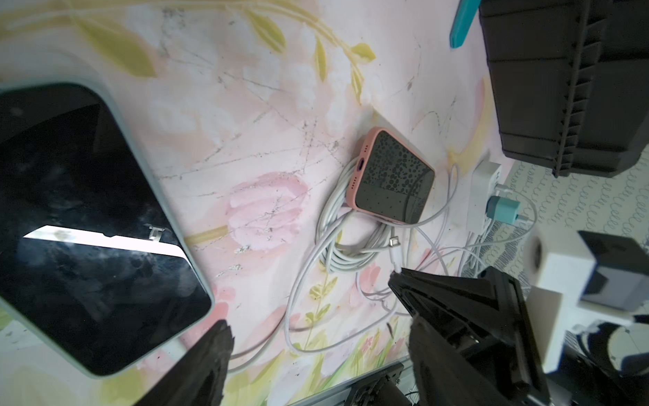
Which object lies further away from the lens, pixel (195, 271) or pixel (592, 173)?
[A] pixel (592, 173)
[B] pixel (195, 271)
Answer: A
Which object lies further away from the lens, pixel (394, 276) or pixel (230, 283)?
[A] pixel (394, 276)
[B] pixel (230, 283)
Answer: A
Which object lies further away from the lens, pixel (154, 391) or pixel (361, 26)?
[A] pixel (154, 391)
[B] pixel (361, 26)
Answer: B
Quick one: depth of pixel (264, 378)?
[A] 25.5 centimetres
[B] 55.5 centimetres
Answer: A
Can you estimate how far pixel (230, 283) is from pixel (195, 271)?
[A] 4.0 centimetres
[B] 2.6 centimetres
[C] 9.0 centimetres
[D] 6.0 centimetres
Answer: A
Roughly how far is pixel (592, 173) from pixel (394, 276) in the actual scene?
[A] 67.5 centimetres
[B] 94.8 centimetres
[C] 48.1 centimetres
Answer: C
